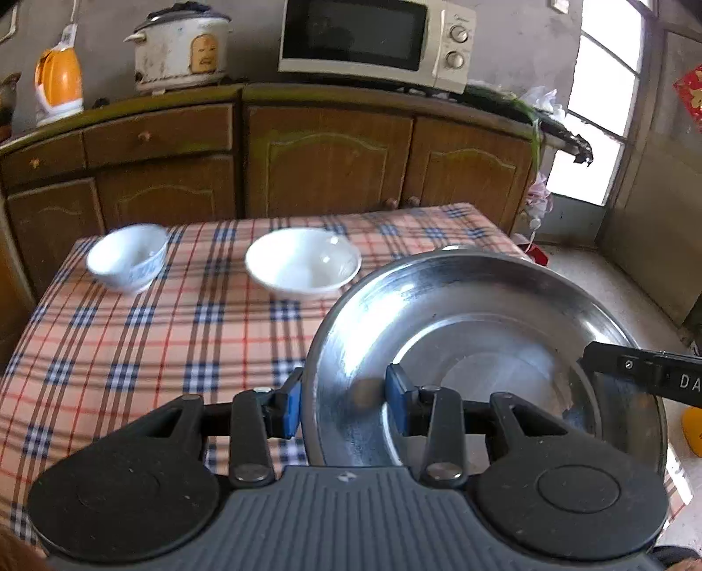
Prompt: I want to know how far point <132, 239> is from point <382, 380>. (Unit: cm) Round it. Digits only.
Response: 46

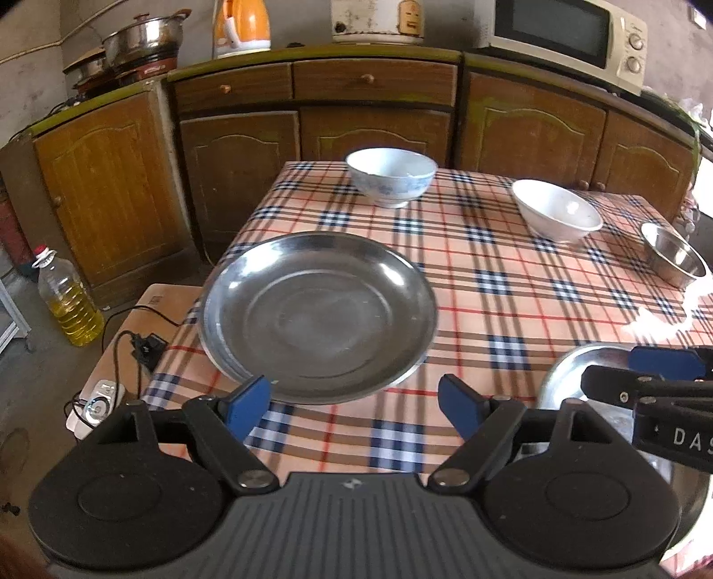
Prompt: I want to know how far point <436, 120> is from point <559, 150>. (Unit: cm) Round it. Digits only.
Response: 32

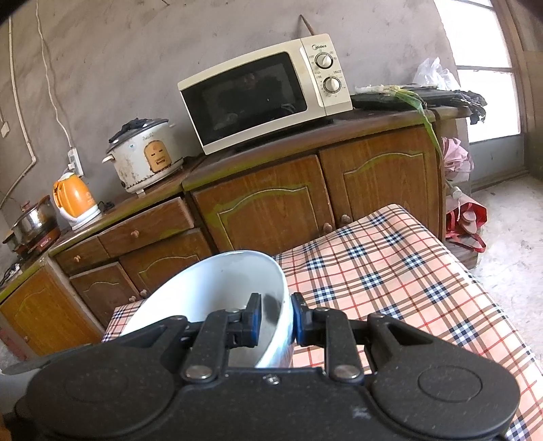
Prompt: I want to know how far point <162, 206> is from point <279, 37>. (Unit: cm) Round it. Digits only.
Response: 86

